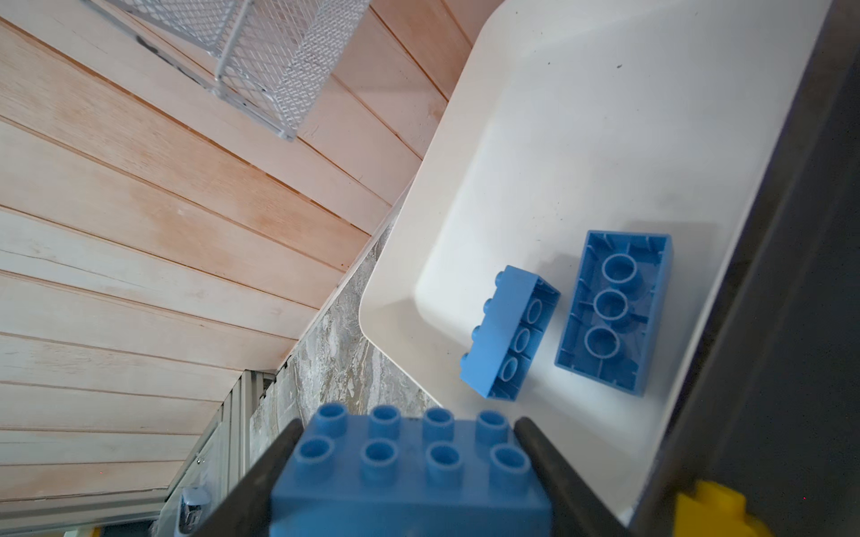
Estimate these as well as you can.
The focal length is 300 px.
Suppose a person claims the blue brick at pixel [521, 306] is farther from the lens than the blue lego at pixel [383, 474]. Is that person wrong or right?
Right.
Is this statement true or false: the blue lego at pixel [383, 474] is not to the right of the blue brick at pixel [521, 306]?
True.
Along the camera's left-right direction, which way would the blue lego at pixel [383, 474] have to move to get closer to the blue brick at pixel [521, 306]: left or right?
Right.
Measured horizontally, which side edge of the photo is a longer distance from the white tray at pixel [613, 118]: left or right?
Left.
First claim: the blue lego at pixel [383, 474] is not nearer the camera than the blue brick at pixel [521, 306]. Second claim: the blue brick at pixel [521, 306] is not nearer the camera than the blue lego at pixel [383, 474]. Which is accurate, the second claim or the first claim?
The second claim.
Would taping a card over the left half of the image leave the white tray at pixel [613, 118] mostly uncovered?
Yes.
